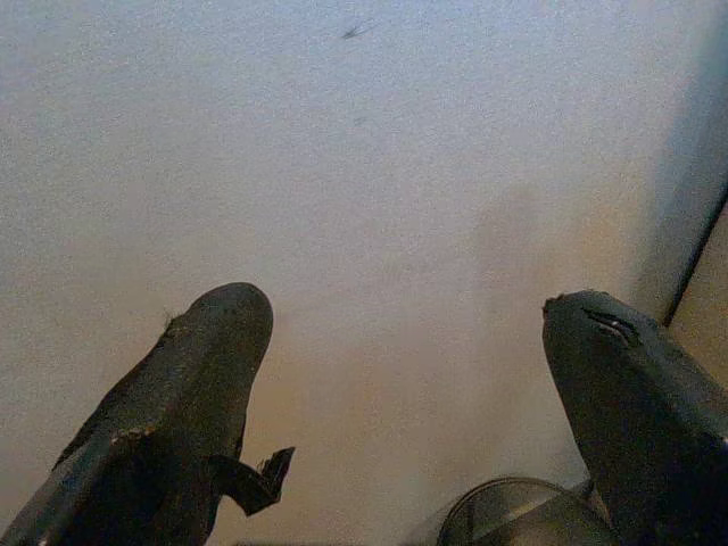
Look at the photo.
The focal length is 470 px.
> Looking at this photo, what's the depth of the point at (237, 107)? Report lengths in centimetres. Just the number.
24.2
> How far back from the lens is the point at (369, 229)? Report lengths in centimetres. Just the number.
32.3
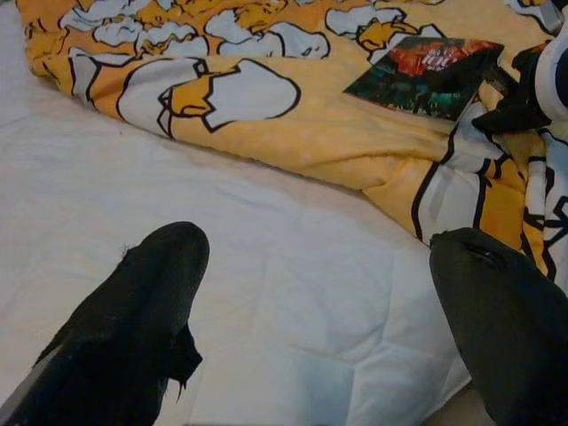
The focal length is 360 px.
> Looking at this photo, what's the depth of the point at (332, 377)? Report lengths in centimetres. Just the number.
28.4
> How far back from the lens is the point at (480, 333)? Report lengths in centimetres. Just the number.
7.5
